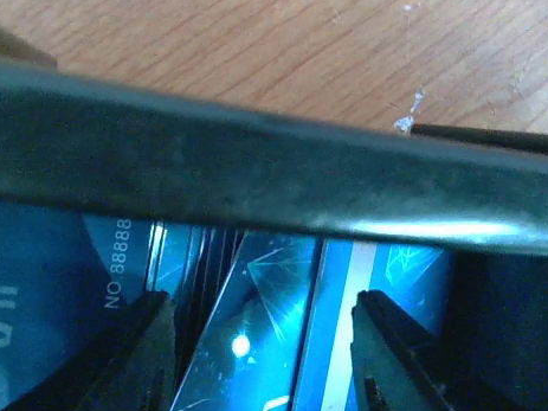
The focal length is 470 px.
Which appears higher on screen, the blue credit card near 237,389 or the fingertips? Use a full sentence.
The fingertips are higher in the picture.
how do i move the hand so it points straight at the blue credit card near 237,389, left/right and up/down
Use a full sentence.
Aligning the claw with the blue credit card near 237,389 in the end effector's frame takes 0.2 inches to the left and 0.8 inches down.
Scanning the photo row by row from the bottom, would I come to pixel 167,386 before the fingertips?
Yes.
